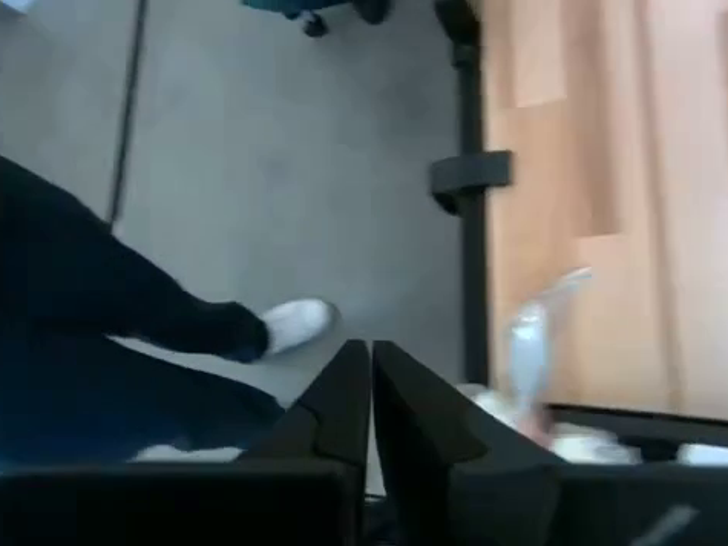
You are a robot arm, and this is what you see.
> I'd like to know the distance between point 206,217 and point 321,189. In m, please. Format: JSON
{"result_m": 0.45}
> How far does the camera sit from point 195,221 (m)? Format: JSON
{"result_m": 1.69}
> What distance separates point 321,189 from the camera (m)? Format: JSON
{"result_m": 1.50}
